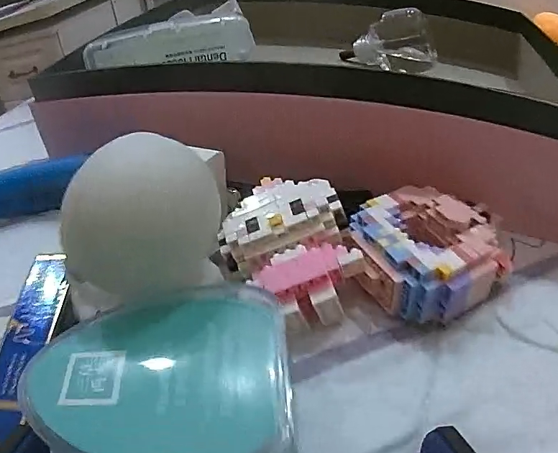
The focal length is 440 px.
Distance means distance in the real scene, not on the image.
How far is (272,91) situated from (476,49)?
250mm

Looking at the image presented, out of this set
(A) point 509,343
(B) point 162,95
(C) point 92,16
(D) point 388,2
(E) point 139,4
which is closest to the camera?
(A) point 509,343

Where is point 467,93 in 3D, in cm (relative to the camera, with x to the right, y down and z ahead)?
(6.9, -5.1, 14.7)

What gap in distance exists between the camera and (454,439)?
91mm

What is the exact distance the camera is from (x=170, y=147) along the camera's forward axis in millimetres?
113

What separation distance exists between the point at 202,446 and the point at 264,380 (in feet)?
0.065

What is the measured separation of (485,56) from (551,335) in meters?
0.278

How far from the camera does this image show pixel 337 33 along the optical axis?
0.357 metres

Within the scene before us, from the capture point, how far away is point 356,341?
134mm

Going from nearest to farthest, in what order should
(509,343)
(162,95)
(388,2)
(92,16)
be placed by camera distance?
(509,343), (162,95), (388,2), (92,16)

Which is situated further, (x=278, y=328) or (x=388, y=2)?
(x=388, y=2)

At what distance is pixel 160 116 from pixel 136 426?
0.141m

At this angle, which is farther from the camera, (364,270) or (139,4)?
(139,4)

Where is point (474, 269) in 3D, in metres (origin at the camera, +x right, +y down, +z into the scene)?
(0.062, 0.011, 0.132)

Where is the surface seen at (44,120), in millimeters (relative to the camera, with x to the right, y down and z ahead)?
(-120, -60, 206)

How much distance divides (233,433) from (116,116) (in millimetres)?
160

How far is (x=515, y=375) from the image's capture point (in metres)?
0.118

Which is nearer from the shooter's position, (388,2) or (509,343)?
(509,343)

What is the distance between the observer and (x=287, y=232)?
14.2cm

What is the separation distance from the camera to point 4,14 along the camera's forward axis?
98.9cm

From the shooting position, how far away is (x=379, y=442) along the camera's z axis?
10.6cm

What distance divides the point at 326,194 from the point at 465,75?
9.18 inches

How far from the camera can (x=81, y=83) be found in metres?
0.189
